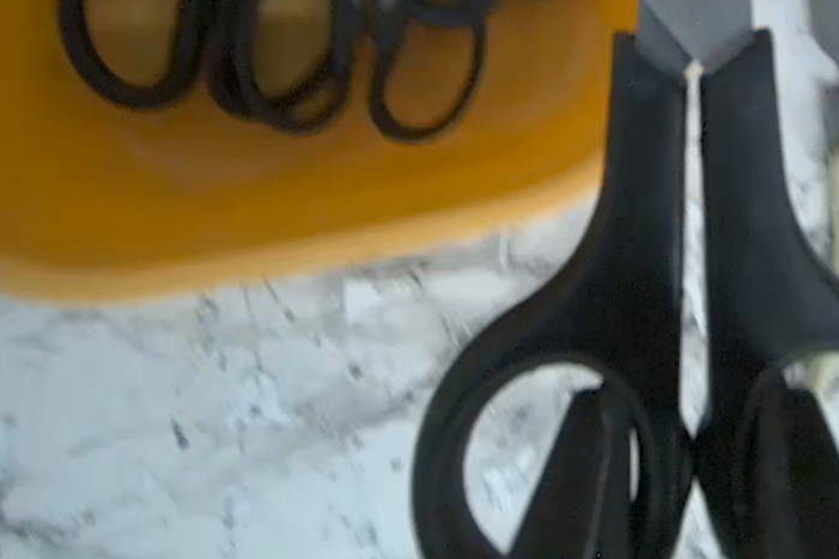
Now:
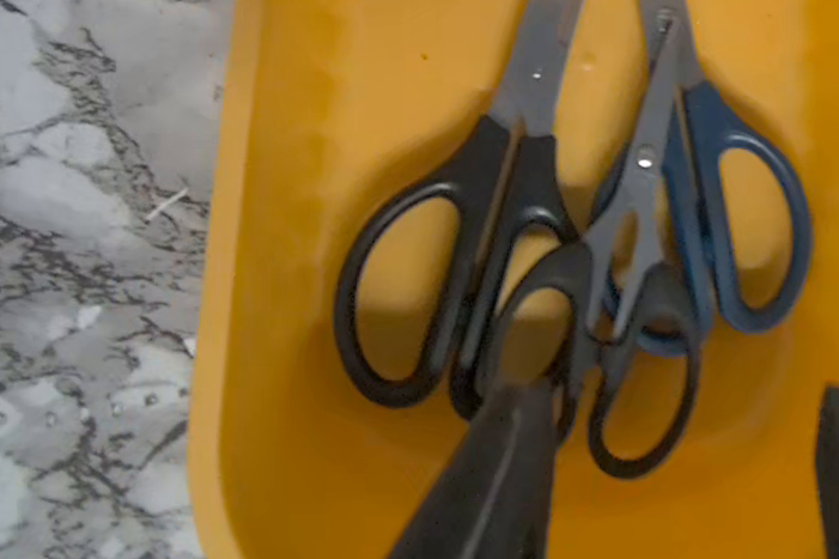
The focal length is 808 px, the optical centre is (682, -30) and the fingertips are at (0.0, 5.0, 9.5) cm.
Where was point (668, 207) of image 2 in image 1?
out of view
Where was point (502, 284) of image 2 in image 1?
out of view
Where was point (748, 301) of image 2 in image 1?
out of view
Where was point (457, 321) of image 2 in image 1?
[202, 14]
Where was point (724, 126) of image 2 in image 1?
out of view
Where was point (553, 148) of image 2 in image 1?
out of view
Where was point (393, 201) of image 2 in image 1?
out of view
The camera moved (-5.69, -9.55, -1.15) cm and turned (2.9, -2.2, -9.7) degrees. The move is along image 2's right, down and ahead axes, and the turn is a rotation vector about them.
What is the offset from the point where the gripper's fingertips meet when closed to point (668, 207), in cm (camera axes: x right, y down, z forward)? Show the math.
Match in image 1: out of view, so can't triangulate
Depth by eye ≈ 24.0 cm
Right of the camera ≈ -0.4 cm
Down from the camera ≈ 6.6 cm
From the fingertips = (right, down, depth) − fingertips = (-0.4, 6.6, 24.0) − (0.0, 5.0, 9.5) = (-0.4, 1.6, 14.5) cm
Between the fingers? no
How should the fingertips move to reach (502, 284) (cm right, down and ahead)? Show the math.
Match in image 1: out of view, so can't triangulate
Depth by eye ≈ 22.5 cm
Right of the camera ≈ -5.0 cm
Down from the camera ≈ 8.2 cm
From the fingertips = (right, down, depth) − fingertips = (-5.0, 8.2, 22.5) − (0.0, 5.0, 9.5) = (-5.0, 3.2, 13.0) cm
Between the fingers? no
